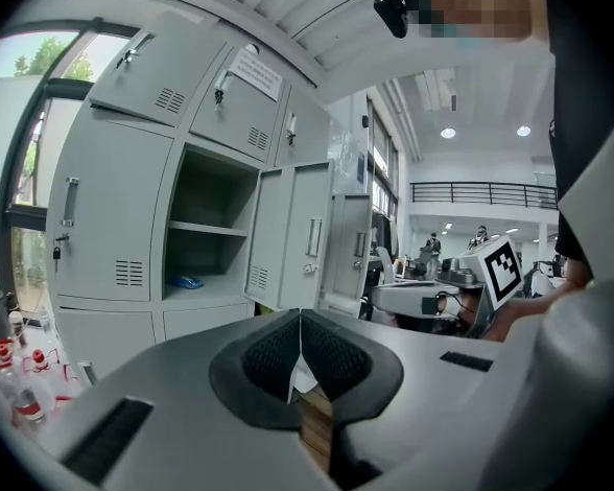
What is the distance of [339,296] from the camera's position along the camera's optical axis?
2.132 ft

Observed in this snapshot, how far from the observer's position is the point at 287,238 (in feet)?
1.407

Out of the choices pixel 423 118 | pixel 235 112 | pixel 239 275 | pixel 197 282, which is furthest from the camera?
pixel 423 118

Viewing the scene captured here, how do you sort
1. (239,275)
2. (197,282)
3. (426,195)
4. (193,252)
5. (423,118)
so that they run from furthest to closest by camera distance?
(426,195) > (423,118) > (193,252) > (239,275) > (197,282)

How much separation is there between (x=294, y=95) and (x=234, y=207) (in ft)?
1.874

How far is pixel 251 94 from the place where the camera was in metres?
0.383

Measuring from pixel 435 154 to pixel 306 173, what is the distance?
7108 mm

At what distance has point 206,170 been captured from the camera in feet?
1.901

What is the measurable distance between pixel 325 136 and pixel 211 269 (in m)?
0.902

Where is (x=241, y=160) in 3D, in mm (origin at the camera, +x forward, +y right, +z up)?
(423, -201, 262)

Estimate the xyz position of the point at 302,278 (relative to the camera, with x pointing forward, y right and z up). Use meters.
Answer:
(0.407, -0.012, -0.086)

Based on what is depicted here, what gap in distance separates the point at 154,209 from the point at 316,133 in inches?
28.08

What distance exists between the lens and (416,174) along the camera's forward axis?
499.4 centimetres

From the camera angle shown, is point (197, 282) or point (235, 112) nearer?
point (235, 112)

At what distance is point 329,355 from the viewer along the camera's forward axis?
7.5 cm

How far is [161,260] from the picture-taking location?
30.3 cm

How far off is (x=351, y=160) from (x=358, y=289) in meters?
0.967

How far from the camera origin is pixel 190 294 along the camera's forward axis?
404mm

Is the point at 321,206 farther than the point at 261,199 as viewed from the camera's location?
No

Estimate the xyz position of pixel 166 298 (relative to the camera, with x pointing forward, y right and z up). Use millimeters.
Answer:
(330, -377, -150)

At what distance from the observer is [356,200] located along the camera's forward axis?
0.614m

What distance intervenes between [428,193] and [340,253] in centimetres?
621.7

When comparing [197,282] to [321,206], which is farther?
[197,282]
